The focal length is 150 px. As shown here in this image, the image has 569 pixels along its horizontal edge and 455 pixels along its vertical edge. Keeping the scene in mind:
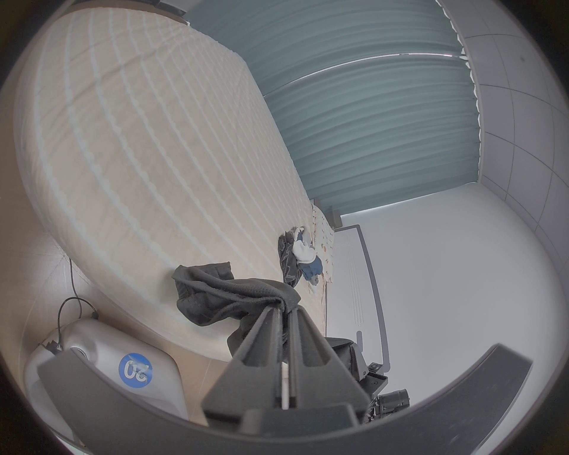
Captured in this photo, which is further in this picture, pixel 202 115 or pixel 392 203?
pixel 392 203

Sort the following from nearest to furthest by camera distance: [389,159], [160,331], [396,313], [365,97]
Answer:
[160,331] < [396,313] < [365,97] < [389,159]

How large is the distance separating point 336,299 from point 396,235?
91.4cm

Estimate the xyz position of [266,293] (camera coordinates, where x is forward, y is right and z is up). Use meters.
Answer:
(0.093, -0.011, -0.043)

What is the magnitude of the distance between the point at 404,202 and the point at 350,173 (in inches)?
33.58

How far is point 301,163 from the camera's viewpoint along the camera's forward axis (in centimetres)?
168.3

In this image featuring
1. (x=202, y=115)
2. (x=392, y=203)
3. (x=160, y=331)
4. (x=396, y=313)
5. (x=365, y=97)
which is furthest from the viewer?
(x=392, y=203)

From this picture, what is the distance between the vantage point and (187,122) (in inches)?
13.11

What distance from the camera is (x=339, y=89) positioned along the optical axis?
111.9 cm

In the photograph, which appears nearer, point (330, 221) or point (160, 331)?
point (160, 331)

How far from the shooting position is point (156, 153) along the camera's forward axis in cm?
24.5

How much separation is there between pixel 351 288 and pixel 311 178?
1277 mm

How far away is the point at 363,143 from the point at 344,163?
30.5 cm

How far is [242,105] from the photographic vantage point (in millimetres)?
661

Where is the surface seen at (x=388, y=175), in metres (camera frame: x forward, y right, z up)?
(1.562, 1.248, 0.617)

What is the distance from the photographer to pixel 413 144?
1255mm

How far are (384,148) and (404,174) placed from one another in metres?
0.434

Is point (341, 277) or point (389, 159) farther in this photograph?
point (389, 159)

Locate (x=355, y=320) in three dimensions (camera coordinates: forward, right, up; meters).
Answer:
(0.953, 0.527, -0.686)

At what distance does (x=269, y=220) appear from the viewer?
0.661 metres

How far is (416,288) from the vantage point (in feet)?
2.964

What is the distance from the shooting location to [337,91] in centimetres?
113.5

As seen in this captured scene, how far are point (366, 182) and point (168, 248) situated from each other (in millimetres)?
1976
